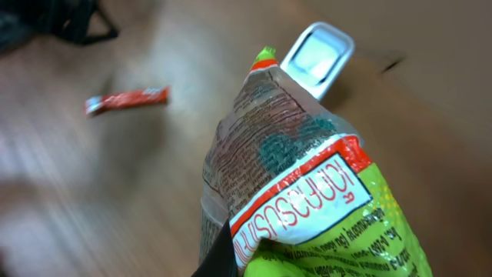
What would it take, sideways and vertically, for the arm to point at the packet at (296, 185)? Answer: Right 1.5 cm; up 3.0 cm.
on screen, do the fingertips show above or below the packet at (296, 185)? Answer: Below.
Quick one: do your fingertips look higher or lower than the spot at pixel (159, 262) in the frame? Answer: Higher.
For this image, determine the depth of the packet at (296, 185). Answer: 7.0 cm.
